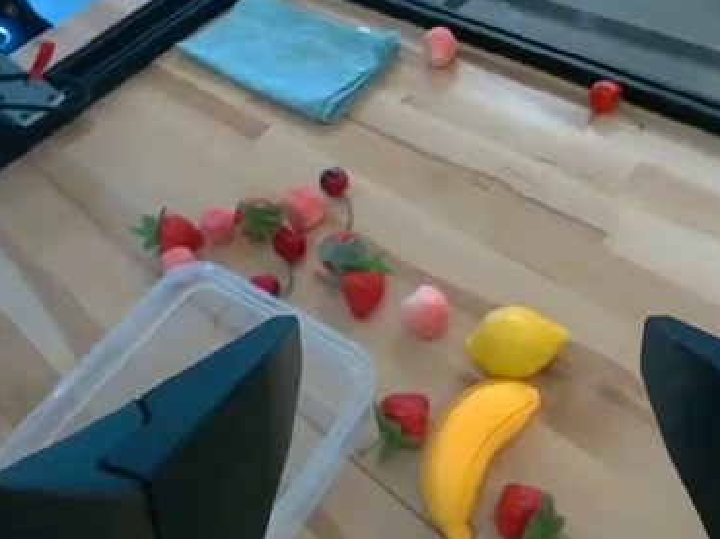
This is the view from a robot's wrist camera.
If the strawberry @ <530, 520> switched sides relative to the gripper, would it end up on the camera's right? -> No.
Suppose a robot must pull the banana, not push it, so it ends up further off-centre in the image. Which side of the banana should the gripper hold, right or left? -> Right.
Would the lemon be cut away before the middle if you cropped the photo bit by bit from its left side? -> No.
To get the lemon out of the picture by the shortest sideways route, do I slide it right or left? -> Right.
